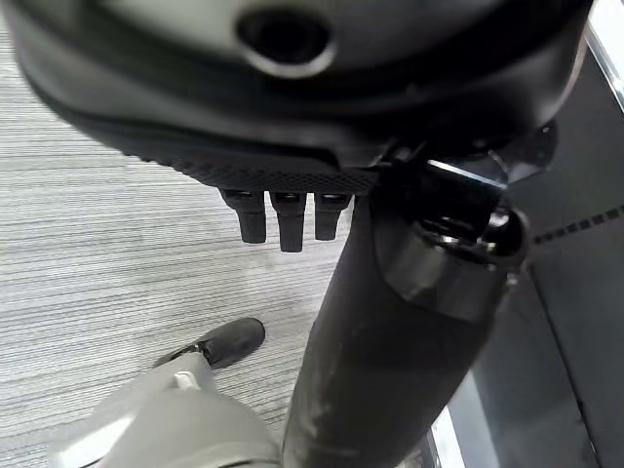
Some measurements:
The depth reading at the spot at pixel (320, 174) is 0.068 metres.
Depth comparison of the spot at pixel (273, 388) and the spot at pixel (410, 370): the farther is the spot at pixel (273, 388).
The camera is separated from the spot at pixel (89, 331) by 0.469 metres.
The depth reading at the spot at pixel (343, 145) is 0.058 metres.
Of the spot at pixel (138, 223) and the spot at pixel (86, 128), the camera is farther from the spot at pixel (138, 223).
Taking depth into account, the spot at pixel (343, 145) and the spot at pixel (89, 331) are 0.580 metres apart.
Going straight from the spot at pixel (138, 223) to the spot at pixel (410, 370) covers 0.581 metres.
